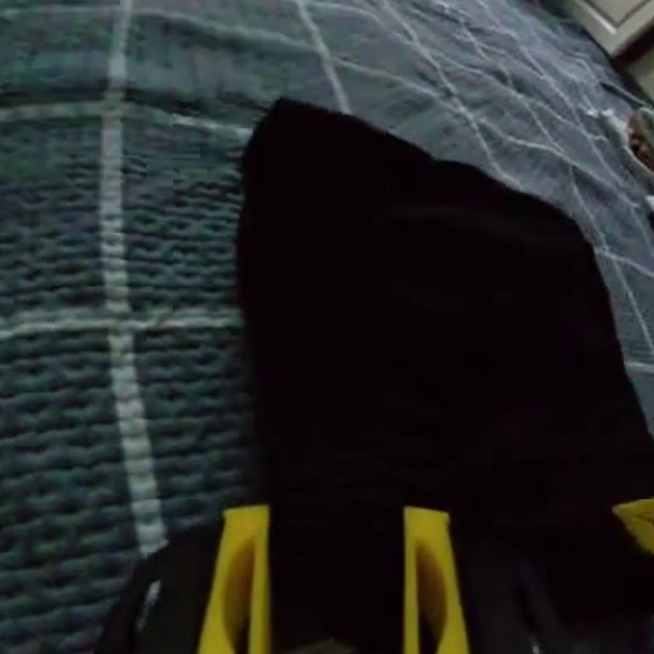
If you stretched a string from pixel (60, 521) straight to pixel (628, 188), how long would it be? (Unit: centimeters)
Approximately 148.8 cm.

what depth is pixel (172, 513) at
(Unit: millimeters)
Approximately 274 mm.

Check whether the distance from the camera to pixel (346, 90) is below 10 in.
Nope.

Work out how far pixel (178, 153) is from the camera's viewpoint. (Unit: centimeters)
Approximately 46.0 cm.

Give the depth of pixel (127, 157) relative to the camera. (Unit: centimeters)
Approximately 42.7 cm.

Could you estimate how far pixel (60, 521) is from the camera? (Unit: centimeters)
Approximately 23.7 cm.

